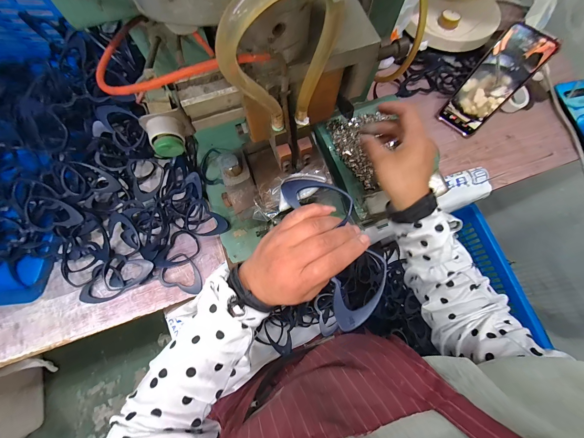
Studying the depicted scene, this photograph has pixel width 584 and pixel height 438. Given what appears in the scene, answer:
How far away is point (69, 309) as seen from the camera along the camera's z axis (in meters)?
0.42

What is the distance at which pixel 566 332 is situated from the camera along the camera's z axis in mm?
948

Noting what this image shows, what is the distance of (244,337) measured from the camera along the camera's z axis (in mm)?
263

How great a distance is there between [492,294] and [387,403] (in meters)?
0.19

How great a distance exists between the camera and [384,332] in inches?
24.63

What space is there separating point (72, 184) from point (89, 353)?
980 millimetres

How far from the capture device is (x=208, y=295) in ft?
0.90

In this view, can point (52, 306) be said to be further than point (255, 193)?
Yes

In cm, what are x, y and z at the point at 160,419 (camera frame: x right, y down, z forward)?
(-12.2, 18.6, 23.8)

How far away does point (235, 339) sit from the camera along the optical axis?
0.846ft

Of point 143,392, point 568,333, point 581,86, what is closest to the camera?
point 143,392

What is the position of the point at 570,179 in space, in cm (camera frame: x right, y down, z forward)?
(74.9, -10.6, 69.0)

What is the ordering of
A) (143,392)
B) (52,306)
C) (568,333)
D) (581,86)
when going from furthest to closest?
(568,333), (581,86), (52,306), (143,392)

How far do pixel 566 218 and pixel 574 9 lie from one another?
1.858 ft

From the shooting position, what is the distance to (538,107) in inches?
20.71

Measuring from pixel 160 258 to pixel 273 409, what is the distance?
291 millimetres

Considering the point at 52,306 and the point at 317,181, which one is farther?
the point at 52,306

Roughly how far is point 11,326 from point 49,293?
0.07m

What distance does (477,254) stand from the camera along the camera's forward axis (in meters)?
0.83

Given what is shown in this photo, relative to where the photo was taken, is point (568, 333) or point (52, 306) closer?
point (52, 306)

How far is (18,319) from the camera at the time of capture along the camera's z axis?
414 millimetres

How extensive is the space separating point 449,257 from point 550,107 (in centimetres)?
48.7

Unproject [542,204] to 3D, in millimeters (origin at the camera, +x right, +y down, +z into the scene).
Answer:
(807, -46, 827)
